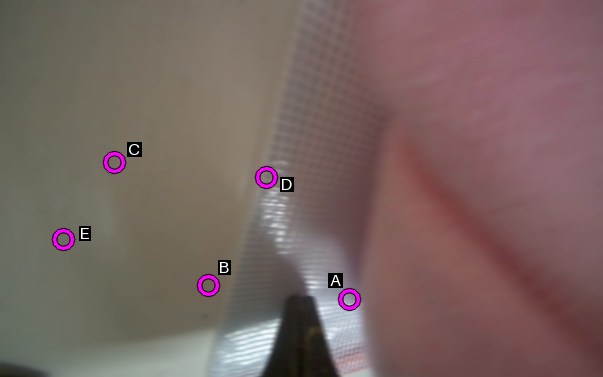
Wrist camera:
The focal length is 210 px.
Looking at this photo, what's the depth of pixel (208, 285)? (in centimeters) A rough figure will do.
7
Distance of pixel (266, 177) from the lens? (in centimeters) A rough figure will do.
7
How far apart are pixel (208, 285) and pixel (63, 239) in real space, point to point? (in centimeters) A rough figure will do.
4
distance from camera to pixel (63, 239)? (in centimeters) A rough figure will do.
5
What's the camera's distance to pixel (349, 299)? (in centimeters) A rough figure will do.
10
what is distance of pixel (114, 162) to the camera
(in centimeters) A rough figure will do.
5
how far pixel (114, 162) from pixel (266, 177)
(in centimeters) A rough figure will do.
4
